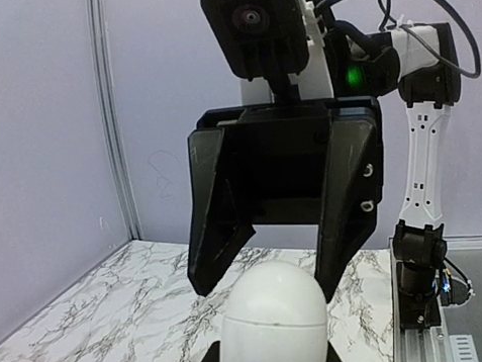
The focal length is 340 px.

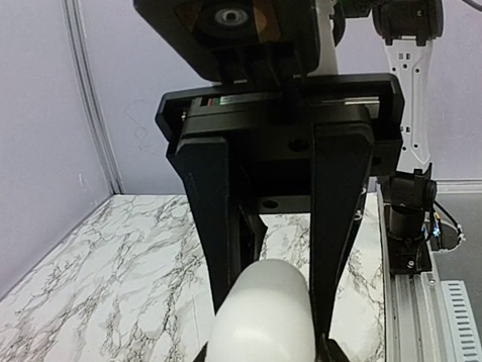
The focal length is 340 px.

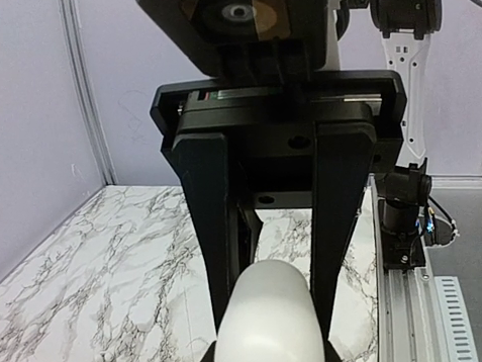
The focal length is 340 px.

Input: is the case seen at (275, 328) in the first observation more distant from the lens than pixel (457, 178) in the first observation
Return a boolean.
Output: False
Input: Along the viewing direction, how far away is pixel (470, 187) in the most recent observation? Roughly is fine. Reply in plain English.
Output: I'd estimate 25in.
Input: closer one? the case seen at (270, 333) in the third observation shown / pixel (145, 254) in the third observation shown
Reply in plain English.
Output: Going with the case seen at (270, 333) in the third observation shown.
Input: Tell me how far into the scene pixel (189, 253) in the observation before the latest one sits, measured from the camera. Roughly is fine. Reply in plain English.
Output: 25in from the camera.
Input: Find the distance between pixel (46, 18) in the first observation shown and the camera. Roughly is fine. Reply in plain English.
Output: 27in from the camera.
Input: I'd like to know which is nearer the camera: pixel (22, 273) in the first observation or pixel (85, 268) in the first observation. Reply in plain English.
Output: Pretty sure it's pixel (22, 273) in the first observation.
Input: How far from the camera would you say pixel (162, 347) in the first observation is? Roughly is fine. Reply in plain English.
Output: 20in.
